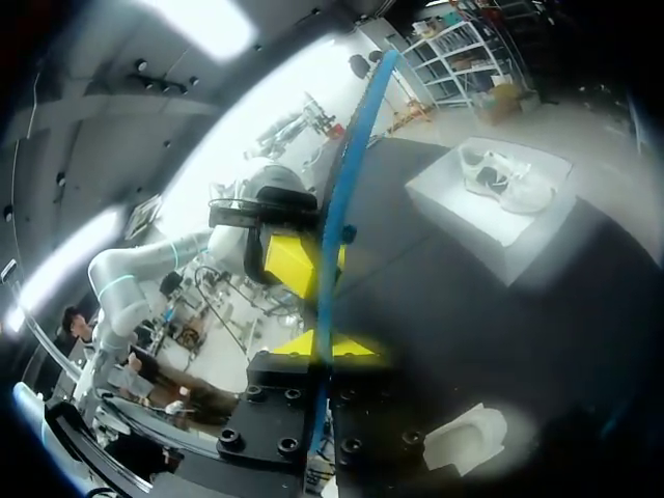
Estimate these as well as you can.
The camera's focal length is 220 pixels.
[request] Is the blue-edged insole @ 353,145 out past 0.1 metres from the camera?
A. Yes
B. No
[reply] B. No
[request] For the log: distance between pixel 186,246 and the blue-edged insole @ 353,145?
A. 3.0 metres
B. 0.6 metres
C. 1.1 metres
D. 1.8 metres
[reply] B. 0.6 metres
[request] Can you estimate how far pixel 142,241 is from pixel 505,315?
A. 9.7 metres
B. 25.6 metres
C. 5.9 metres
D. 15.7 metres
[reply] C. 5.9 metres
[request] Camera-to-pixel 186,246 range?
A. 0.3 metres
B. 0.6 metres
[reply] B. 0.6 metres
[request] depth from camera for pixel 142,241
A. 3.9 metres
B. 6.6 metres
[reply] A. 3.9 metres
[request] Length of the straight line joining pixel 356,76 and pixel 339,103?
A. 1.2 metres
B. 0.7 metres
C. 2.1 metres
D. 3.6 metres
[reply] B. 0.7 metres
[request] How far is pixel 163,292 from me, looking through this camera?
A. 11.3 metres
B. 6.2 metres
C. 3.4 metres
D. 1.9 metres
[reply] C. 3.4 metres
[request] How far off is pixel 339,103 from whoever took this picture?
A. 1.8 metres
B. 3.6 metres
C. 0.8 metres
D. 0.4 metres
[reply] B. 3.6 metres
